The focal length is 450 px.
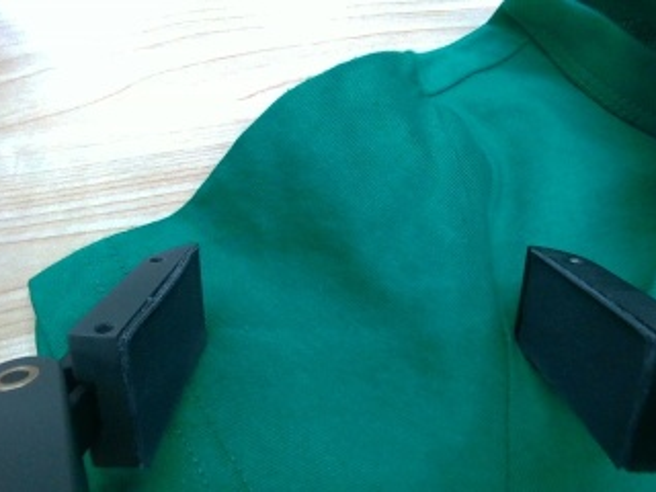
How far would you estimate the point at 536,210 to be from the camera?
107mm

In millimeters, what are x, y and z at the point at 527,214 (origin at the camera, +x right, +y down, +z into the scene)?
(47, -8, 106)

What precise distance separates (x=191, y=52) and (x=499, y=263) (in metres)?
0.123

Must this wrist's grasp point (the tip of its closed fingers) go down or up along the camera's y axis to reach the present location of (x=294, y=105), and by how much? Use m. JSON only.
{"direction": "up", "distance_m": 0.040}

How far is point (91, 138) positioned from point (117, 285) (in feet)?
0.263

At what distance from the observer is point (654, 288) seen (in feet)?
0.313

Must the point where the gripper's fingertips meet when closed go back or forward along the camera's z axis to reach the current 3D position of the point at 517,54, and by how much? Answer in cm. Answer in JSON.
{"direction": "forward", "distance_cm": 2.8}

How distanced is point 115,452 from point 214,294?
3.8 cm

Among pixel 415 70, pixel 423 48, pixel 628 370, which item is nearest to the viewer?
pixel 628 370

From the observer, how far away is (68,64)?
0.148 meters

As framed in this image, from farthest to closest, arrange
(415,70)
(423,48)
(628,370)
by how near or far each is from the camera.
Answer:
(423,48) → (415,70) → (628,370)

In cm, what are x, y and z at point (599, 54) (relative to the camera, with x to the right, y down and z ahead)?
(8.2, -5.8, 13.4)

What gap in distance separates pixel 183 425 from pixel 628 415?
0.072 metres

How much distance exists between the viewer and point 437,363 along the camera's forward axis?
8.6 cm

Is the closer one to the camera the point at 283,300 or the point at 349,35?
the point at 283,300

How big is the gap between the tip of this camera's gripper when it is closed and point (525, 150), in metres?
0.054

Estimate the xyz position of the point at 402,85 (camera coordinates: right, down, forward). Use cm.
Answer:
(2.0, -4.4, 12.2)

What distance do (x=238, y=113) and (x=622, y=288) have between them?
0.112 meters

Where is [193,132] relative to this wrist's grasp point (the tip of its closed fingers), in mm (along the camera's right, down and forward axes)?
(-50, -41, 22)

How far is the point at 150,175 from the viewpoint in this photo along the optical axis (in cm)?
12.6

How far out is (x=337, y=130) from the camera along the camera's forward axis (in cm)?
10.3

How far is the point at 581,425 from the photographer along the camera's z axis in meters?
0.080

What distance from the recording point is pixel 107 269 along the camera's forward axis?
9.6 centimetres

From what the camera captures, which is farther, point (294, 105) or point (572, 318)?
point (294, 105)

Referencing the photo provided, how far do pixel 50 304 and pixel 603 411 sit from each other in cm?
10.6

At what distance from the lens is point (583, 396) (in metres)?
0.072

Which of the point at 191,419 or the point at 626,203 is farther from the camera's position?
the point at 626,203
